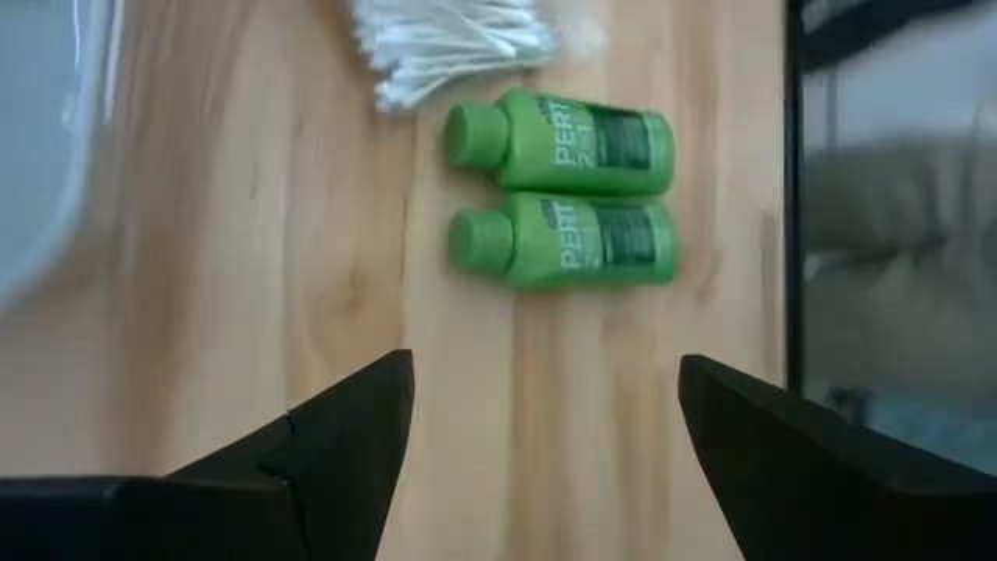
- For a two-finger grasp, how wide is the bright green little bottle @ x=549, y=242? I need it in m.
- About 0.033 m.
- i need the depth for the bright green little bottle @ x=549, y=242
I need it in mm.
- About 182 mm.
